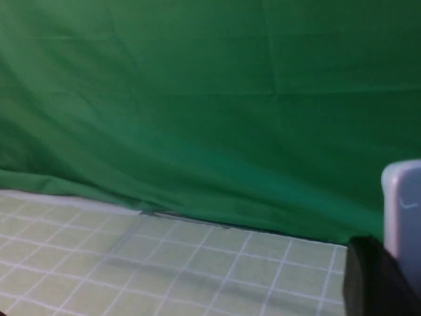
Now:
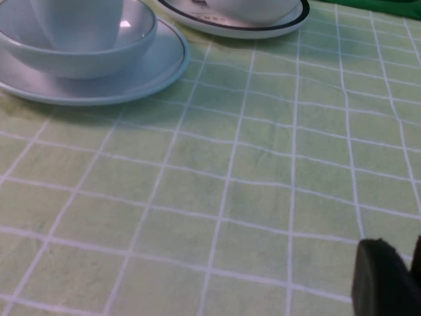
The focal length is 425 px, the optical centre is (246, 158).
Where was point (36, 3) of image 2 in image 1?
out of view
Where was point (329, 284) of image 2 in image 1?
out of view
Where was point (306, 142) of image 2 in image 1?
out of view
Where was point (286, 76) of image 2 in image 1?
out of view
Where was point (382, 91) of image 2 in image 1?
out of view
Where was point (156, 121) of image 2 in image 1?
out of view
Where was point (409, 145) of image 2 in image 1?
out of view
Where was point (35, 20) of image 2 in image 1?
out of view
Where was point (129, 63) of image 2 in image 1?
out of view
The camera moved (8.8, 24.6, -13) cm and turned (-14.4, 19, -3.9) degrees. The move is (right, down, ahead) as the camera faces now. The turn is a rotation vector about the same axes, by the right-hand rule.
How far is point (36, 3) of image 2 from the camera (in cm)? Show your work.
Same point in image 1: out of view, so can't triangulate
Depth: about 32.5 cm
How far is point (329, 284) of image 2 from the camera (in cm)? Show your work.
Same point in image 1: out of view, so can't triangulate
Depth: about 25.9 cm
